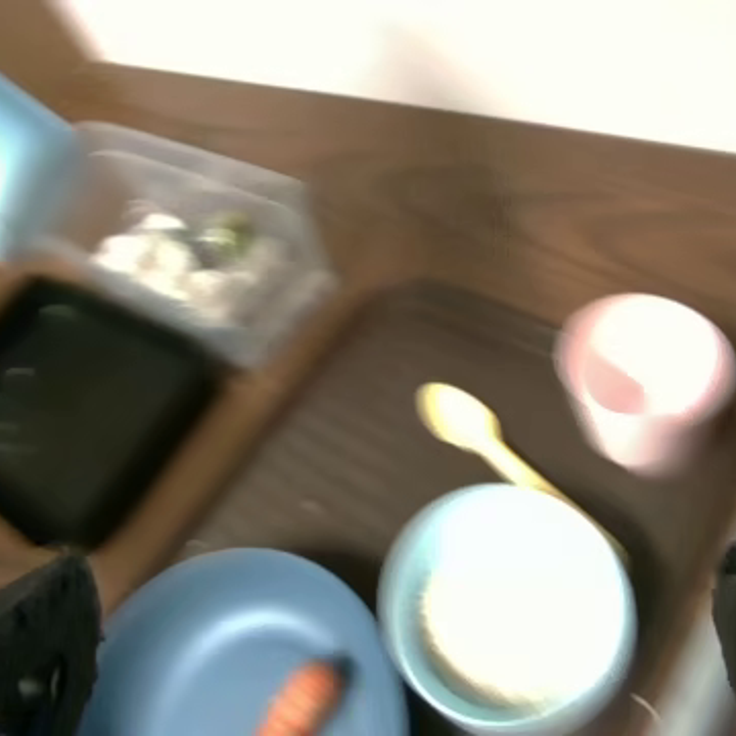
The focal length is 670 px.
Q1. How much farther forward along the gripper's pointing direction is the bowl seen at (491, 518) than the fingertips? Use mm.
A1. 230mm or so.

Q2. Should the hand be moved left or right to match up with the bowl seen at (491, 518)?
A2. Right, I think.

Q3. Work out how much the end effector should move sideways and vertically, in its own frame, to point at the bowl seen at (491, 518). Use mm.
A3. Shift 54mm to the right and 161mm down.

